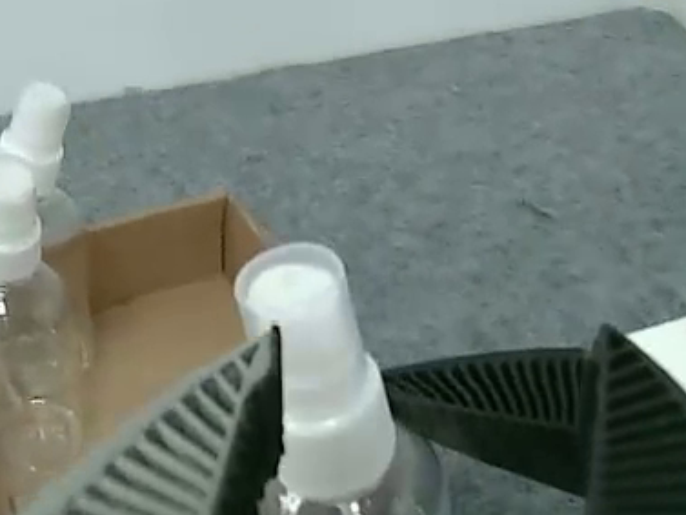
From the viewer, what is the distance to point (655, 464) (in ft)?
0.304

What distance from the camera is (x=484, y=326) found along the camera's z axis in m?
0.498

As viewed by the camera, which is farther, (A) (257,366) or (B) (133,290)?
(B) (133,290)

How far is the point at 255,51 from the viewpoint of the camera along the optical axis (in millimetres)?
678

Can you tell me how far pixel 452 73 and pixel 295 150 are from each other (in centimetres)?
18.3

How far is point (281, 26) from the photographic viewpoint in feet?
2.217

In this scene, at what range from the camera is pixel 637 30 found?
31.34 inches

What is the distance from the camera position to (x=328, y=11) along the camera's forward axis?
0.687 metres

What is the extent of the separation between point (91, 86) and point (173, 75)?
6.4 centimetres

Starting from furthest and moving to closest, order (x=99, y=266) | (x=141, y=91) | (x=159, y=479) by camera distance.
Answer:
1. (x=141, y=91)
2. (x=99, y=266)
3. (x=159, y=479)

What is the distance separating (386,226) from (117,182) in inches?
7.31

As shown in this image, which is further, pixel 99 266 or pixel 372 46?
pixel 372 46

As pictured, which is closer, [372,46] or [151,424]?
[151,424]

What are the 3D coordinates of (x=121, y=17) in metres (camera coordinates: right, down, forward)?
(-0.164, -0.177, 0.605)

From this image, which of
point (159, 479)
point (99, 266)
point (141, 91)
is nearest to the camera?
point (159, 479)

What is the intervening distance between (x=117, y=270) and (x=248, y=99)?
0.235 metres

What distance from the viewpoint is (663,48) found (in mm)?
778

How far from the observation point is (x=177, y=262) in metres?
0.483

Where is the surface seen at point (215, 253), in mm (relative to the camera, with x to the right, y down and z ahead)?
(-76, -2, 496)

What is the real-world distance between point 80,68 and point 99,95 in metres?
0.026

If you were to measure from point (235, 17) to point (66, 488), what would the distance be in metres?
0.601

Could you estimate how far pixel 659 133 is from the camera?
0.684 m

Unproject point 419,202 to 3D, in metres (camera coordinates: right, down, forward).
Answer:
(0.054, -0.039, 0.580)
